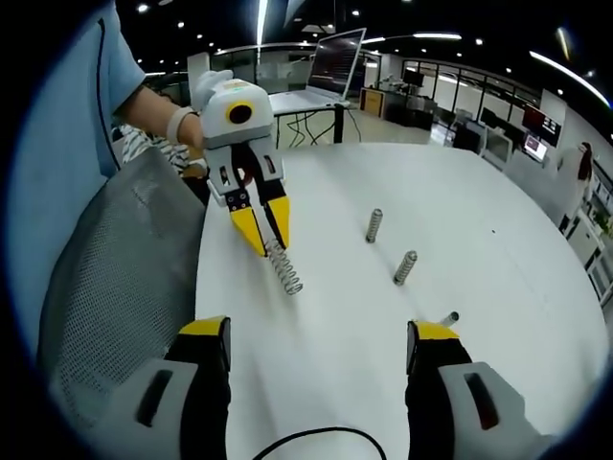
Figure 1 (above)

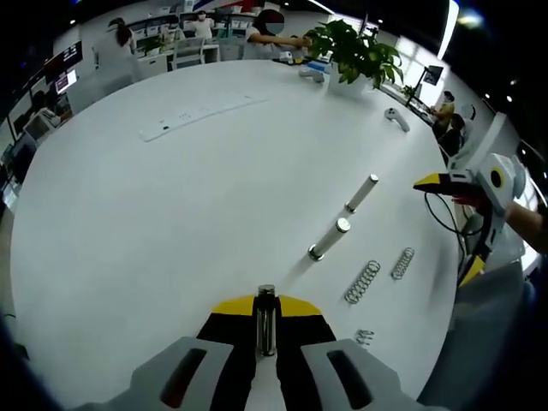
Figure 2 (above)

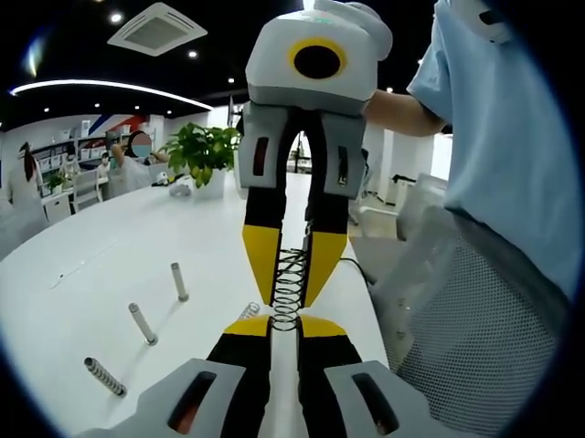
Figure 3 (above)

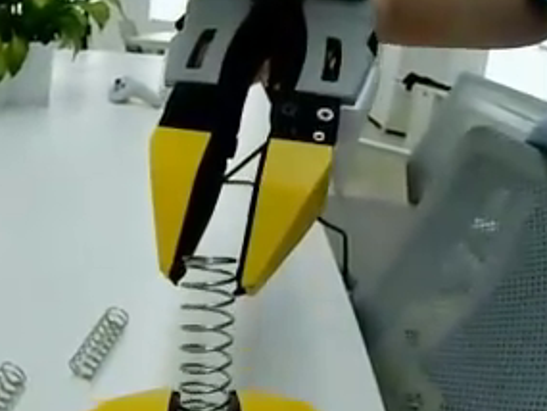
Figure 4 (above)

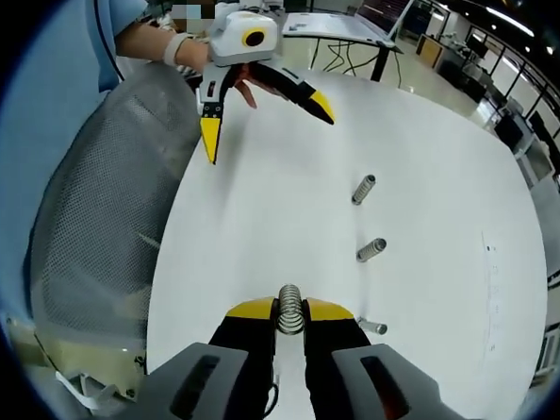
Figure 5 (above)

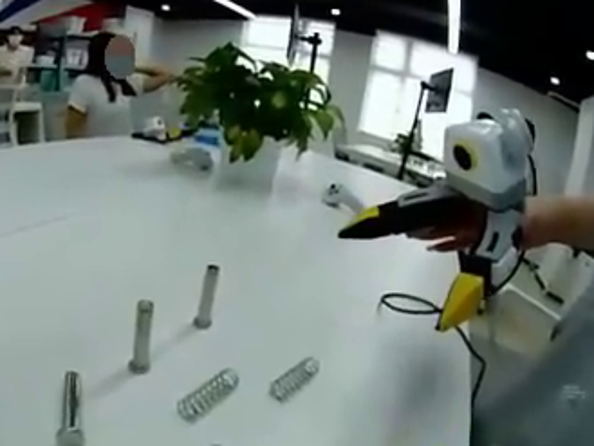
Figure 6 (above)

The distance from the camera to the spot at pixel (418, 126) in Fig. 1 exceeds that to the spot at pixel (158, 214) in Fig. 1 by 367.2 cm.
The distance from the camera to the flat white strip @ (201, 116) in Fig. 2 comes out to 29.7 cm.
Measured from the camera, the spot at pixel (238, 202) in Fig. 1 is 17.5 cm away.
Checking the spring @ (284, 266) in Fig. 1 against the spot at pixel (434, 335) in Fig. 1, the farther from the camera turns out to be the spring @ (284, 266) in Fig. 1.
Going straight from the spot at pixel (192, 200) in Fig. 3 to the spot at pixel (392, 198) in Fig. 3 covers 422.6 cm.
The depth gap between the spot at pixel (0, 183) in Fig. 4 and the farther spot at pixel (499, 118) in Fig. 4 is 54.6 cm.
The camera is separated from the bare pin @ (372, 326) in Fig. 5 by 15.9 cm.
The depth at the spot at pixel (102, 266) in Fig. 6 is 37.5 cm.
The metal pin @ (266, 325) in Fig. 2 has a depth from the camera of 10.4 cm.
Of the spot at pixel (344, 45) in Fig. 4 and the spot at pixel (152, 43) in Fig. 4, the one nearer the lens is the spot at pixel (344, 45) in Fig. 4.
